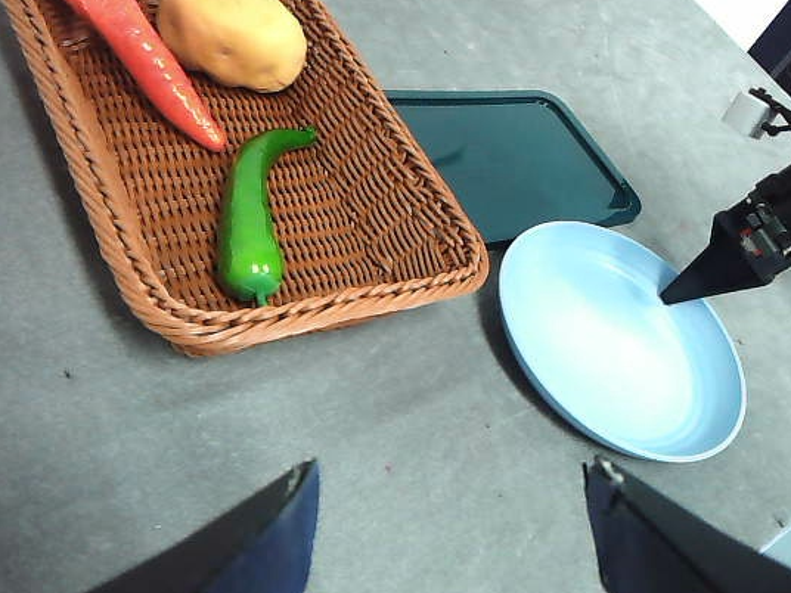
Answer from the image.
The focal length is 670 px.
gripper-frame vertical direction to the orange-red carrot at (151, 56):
up
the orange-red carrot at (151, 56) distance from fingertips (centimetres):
35.3
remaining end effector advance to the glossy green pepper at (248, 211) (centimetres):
24.1
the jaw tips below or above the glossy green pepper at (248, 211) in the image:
below
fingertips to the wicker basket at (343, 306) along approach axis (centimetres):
18.8
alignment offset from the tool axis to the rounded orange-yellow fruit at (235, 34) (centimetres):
13.3 left; 10.5 up
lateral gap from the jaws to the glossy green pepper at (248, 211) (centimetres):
10.9 left
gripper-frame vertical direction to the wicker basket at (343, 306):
down
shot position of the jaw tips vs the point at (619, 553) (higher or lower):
higher
